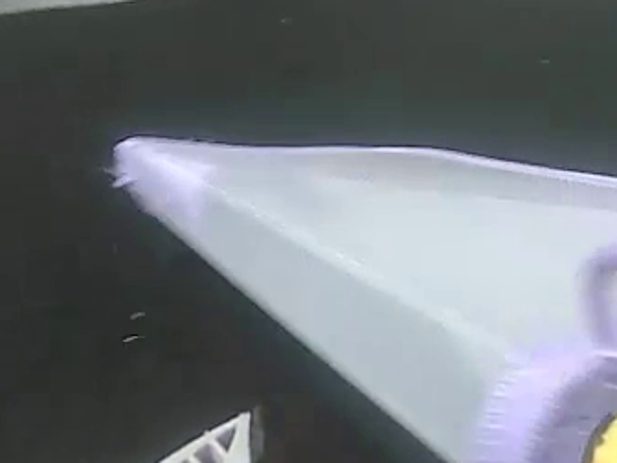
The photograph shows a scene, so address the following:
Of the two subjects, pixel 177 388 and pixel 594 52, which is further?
pixel 594 52

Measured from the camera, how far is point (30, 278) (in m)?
0.324

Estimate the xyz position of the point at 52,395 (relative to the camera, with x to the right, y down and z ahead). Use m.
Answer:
(-0.087, 0.056, 0.286)

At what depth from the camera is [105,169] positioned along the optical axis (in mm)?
366

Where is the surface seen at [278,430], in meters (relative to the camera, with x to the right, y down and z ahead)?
(-0.010, 0.066, 0.272)

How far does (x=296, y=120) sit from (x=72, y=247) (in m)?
0.116

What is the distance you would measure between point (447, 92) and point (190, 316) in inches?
6.71

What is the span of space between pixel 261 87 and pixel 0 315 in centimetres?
16.4

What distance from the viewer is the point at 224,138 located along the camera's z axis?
37.9 centimetres

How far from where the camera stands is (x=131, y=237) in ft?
1.108

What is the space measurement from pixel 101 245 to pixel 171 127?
75 millimetres

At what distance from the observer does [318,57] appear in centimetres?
42.0

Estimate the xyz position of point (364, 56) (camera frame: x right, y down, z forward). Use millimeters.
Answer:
(28, -86, 419)

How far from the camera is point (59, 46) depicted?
431 mm

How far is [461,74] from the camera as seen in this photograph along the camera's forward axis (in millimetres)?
406

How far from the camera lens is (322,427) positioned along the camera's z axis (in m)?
0.272

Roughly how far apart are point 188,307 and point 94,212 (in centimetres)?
6.7

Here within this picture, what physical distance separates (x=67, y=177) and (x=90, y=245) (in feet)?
0.141

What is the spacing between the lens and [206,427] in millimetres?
275

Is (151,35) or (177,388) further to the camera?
(151,35)
